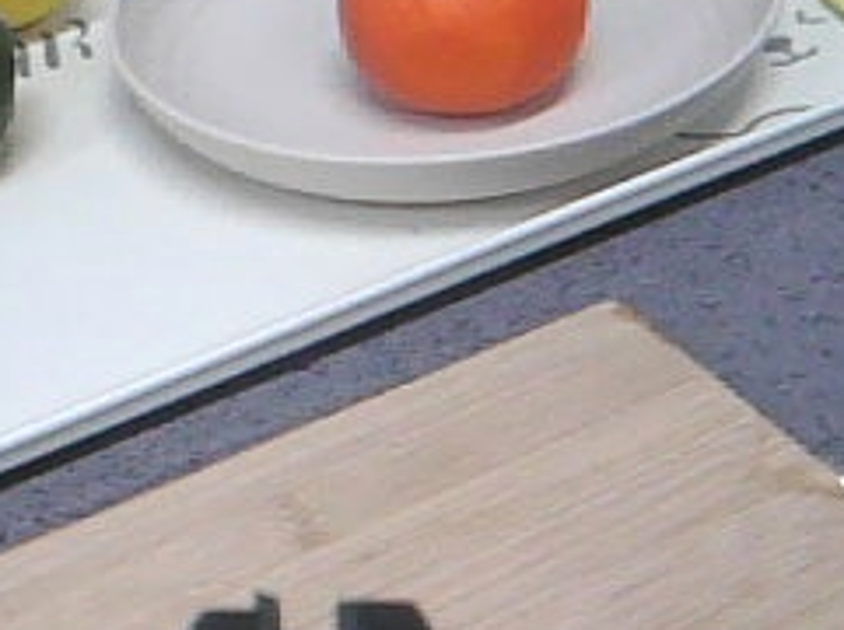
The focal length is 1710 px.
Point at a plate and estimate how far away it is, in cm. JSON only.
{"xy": [225, 26], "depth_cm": 55.7}
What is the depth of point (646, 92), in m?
0.495
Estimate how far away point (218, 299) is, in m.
0.436
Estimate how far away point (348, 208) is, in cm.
46.5
